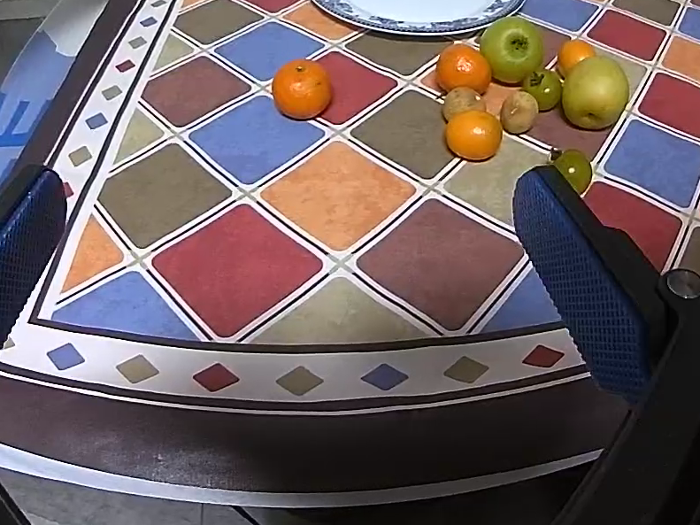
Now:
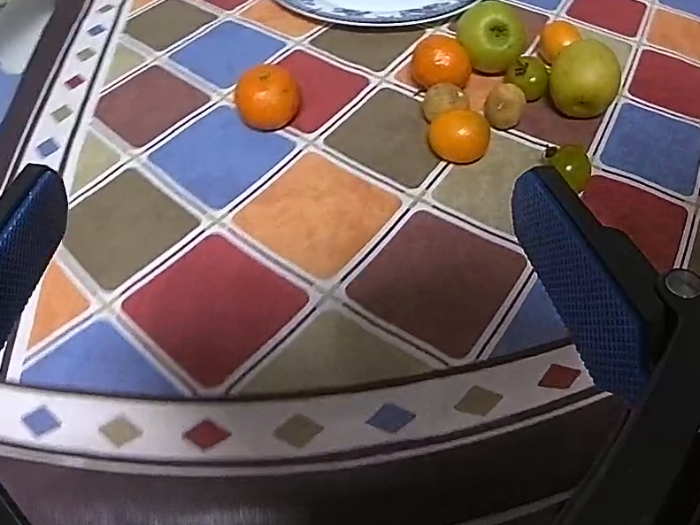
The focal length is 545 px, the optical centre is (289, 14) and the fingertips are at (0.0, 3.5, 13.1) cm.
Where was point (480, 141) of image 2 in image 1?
[492, 141]
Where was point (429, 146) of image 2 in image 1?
[445, 143]
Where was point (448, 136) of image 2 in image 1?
[462, 134]
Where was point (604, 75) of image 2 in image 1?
[613, 91]
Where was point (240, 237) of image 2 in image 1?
[266, 209]
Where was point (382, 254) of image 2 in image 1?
[393, 234]
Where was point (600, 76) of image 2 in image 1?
[609, 91]
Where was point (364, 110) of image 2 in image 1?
[390, 108]
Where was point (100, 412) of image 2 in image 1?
[120, 351]
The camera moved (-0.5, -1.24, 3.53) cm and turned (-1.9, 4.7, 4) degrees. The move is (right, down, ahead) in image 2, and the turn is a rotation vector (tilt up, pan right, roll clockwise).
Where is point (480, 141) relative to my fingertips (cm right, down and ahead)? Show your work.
Same point in image 1: (492, 141)
Lens distortion: large, but it has little effect on this depth
Without the rotation = (492, 141) rotated by (1.9, -4.7, -4) degrees = (449, 107)
Parallax in y = 107 - 141 = -34 px
Pixels from centre = 107 - 14 = 93 px
Depth = (focal length * move down - pixels from centre * move ahead) / parallax = (545 * (-1.24) - 93 * 3.53) / (-34) = (-675.8 - 328.29) / (-34) = -1004.09 / (-34) = 29.5 cm
Right of the camera ≈ 11.0 cm
Down from the camera ≈ 7.3 cm
From the fingertips = (right, down, depth) - fingertips = (11.0, 7.3, 29.5) - (0.0, 3.5, 13.1) = (11.0, 3.8, 16.4) cm
Between the fingers? no
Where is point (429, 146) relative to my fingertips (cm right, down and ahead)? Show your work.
Same point in image 1: (445, 143)
Lens distortion: small
Without the rotation = (445, 143) rotated by (1.9, -4.7, -4) degrees = (404, 112)
Parallax in y = 112 - 146 = -34 px
Pixels from centre = 112 - 14 = 98 px
Depth = (focal length * move down - pixels from centre * move ahead) / parallax = (545 * (-1.24) - 98 * 3.53) / (-34) = (-675.8 - 345.94) / (-34) = -1021.74 / (-34) = 30.1 cm
Right of the camera ≈ 8.1 cm
Down from the camera ≈ 7.6 cm
From the fingertips = (right, down, depth) - fingertips = (8.1, 7.6, 30.1) - (0.0, 3.5, 13.1) = (8.1, 4.1, 17.0) cm
Between the fingers? no
